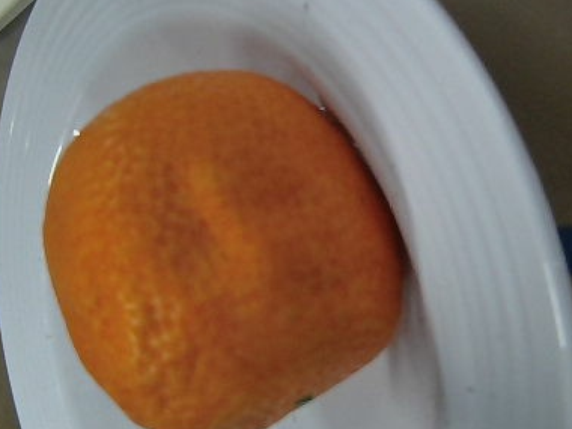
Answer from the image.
To grasp the orange, the gripper must open about 6 cm.
Along the camera's viewing axis, the orange is 12 cm out.
